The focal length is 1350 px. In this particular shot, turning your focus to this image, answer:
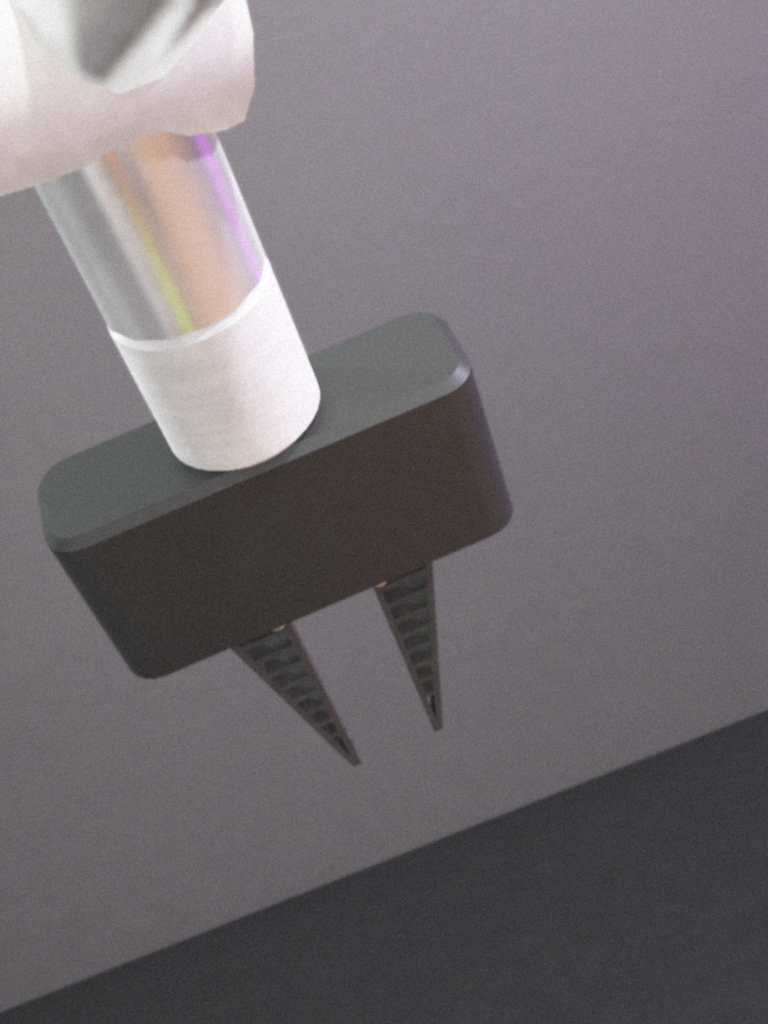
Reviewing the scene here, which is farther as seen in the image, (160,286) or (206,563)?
(206,563)

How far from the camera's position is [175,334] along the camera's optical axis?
13.04 inches

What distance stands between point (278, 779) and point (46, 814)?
15.57 inches

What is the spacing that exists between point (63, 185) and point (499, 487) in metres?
0.159

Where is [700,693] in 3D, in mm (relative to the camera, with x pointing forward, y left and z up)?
(2478, -582, -334)

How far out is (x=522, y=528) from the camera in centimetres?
235.3

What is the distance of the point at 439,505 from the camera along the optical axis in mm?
395

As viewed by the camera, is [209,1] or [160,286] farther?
[160,286]

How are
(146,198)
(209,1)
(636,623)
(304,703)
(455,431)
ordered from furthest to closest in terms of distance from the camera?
1. (636,623)
2. (304,703)
3. (455,431)
4. (146,198)
5. (209,1)

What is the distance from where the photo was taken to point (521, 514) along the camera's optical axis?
7.703 ft

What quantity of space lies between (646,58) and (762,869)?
1.320 m

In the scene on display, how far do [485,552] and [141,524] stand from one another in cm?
199.6

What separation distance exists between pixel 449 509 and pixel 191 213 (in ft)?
0.413

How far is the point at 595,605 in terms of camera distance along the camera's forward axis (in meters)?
2.406

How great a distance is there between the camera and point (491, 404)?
7.552 ft

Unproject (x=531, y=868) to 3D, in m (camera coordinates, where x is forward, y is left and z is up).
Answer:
(2.233, -0.244, -0.591)

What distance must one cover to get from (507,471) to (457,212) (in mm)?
447

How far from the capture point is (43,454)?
217.0cm

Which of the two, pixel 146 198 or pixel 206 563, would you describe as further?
pixel 206 563

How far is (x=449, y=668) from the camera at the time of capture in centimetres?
237.2

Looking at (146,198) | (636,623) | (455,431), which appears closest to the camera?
(146,198)

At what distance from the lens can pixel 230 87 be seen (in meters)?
0.297

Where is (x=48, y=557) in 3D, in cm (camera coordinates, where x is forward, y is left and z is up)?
(220.1, 54.8, -7.4)
